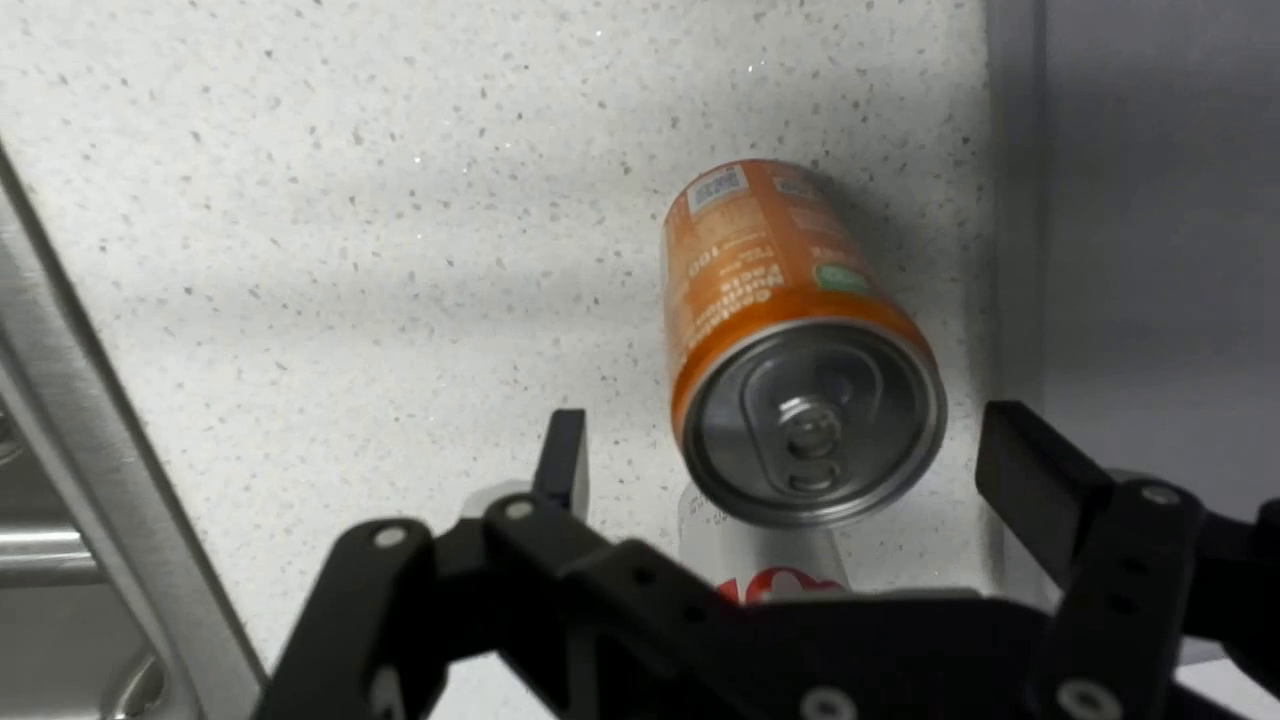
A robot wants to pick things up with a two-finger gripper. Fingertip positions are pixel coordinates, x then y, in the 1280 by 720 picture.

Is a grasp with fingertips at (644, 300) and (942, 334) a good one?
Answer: Yes

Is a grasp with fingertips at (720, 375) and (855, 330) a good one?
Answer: No

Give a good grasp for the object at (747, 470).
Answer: [[634, 401], [951, 300]]

